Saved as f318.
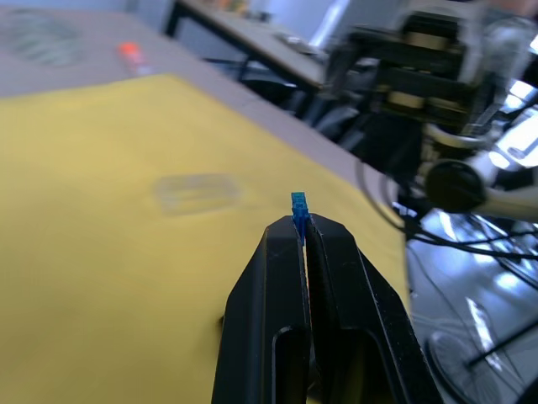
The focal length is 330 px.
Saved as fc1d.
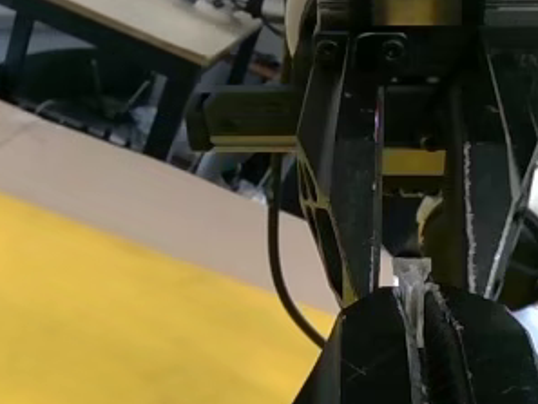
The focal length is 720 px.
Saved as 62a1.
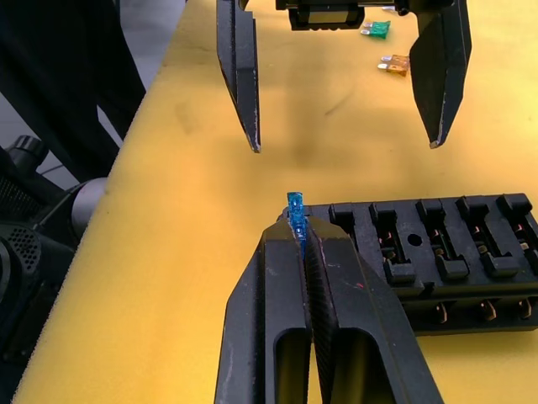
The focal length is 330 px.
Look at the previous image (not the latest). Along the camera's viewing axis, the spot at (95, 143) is 0.759 metres out.
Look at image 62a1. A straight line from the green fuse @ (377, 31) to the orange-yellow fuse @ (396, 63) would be 0.038 metres long.
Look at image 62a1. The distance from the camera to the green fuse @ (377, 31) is 0.236 metres.
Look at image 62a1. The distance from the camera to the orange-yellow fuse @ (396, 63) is 0.216 metres.
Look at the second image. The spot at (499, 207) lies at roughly 0.129 metres from the camera.
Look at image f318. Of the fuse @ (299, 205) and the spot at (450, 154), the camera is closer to the fuse @ (299, 205).
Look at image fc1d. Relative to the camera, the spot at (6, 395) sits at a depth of 0.365 metres.
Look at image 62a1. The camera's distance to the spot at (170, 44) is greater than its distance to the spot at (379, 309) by 0.186 metres.
